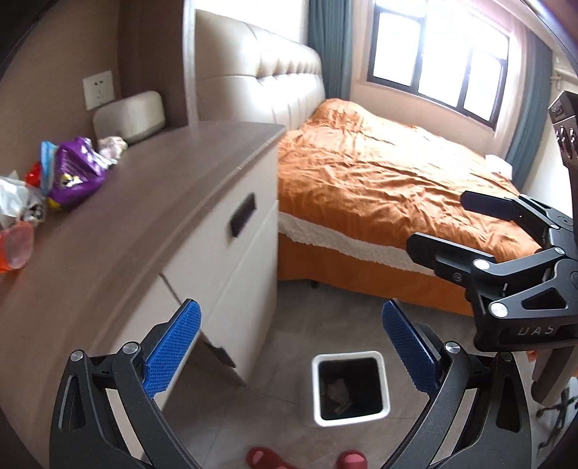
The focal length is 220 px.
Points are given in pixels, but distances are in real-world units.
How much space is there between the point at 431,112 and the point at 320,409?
8.305ft

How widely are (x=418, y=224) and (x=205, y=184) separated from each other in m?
0.657

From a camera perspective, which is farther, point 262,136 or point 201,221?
point 262,136

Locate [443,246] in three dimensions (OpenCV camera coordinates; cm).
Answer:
(7.6, 0.2, 9.1)

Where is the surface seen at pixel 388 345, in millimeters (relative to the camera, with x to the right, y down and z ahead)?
(436, 453, 832)

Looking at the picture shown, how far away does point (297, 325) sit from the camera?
899 millimetres

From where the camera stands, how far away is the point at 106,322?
96 mm

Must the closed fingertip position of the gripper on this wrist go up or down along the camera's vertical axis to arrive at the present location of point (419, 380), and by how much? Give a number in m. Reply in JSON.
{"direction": "down", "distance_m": 0.020}

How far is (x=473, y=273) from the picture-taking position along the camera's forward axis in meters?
0.069

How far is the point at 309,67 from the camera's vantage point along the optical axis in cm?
118.5

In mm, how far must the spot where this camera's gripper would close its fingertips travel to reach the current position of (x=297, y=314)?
854

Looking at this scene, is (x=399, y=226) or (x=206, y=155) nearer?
(x=206, y=155)

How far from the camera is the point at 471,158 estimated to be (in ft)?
4.254

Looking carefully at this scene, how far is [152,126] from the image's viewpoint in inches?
13.16

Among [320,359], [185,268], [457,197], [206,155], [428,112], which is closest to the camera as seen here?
[185,268]

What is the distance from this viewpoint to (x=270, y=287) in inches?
24.52

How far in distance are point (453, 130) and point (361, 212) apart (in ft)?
6.944

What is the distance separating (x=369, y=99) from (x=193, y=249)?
232.7 centimetres

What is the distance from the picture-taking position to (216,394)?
0.660m

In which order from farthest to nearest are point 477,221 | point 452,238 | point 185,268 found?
point 477,221
point 452,238
point 185,268

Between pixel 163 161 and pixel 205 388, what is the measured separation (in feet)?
2.634

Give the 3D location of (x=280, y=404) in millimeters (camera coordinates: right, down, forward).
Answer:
(-32, 595, 657)

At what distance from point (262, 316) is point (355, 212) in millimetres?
413

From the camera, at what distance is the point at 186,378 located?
68.5cm

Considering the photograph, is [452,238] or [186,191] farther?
[452,238]

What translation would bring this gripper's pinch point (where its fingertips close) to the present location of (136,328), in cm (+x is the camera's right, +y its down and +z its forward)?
(-12.4, 3.5, 0.9)

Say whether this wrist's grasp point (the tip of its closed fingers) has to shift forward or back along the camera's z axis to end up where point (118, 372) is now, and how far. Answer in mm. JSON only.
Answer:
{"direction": "back", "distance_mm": 83}
